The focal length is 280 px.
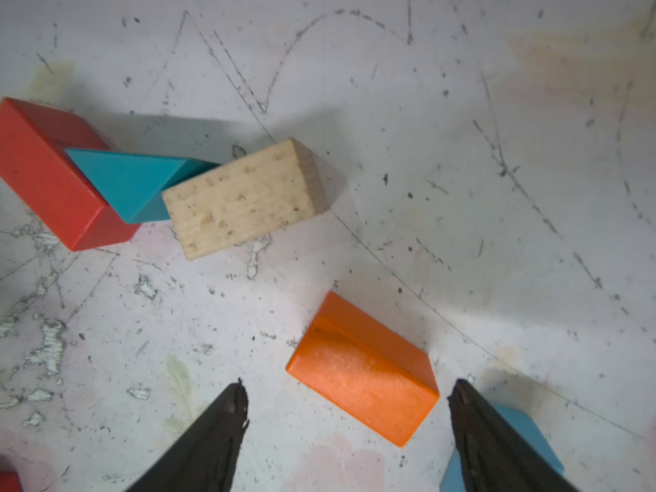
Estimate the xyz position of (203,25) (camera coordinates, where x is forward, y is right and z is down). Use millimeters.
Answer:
(132, -58, -97)

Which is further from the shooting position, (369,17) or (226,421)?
(369,17)

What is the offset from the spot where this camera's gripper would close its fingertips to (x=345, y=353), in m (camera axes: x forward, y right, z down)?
(0.020, 0.001, -0.007)

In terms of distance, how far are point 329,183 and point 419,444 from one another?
0.453 feet

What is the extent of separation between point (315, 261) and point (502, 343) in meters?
0.100

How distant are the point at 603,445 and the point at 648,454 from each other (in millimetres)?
21

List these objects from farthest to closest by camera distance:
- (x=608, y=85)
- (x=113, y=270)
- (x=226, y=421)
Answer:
(x=113, y=270) > (x=608, y=85) > (x=226, y=421)

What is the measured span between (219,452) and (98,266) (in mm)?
137

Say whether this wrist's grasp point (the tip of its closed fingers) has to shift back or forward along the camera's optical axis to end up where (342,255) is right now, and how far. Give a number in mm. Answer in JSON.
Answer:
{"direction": "forward", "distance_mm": 43}

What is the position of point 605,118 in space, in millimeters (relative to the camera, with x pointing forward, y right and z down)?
(108, 118, -50)

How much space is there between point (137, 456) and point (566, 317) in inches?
10.12

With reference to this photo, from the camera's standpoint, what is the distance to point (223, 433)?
0.272 ft

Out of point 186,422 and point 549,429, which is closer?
point 549,429

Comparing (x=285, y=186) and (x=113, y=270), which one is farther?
(x=113, y=270)

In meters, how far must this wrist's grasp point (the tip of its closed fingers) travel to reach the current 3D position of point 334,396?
0.028

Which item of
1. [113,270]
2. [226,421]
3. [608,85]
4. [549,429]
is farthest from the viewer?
[113,270]

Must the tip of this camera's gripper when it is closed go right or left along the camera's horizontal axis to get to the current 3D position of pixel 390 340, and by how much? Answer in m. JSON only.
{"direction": "right", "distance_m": 0.023}

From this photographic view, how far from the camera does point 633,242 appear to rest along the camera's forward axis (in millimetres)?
114

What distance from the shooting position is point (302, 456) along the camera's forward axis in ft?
0.532

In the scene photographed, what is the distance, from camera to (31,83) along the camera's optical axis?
0.153m

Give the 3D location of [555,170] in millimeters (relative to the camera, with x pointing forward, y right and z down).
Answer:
(115, 101, -31)

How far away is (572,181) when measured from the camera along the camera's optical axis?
114mm

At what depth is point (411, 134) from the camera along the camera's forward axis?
0.124 meters

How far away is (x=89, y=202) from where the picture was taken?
0.405 feet

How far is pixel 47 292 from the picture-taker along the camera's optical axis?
0.174 meters

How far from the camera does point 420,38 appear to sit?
0.382 ft

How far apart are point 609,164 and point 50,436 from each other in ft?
1.137
